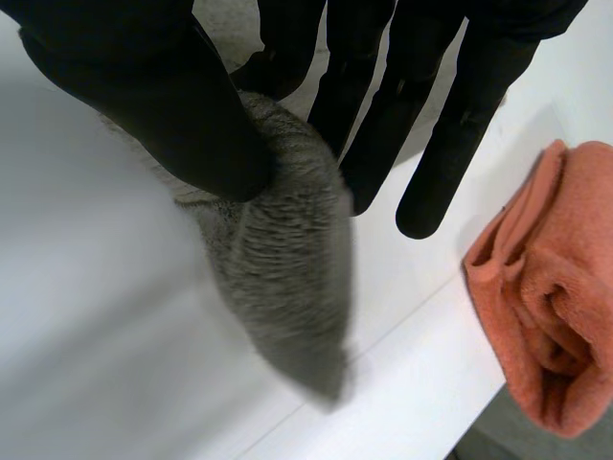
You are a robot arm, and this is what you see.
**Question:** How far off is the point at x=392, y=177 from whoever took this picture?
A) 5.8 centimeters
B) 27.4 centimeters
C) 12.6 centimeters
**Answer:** B)

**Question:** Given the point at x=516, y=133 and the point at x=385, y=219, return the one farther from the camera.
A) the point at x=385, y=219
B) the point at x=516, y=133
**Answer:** B)

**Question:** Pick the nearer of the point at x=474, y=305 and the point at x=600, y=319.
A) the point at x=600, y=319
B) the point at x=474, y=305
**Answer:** A)

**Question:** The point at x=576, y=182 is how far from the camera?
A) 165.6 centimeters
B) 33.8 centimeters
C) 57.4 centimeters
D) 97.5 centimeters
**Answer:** B)

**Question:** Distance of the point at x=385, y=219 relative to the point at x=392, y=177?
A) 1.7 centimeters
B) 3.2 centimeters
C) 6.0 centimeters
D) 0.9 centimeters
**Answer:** B)

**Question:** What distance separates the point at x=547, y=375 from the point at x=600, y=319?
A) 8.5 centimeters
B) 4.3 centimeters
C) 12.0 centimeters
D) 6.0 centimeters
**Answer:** C)

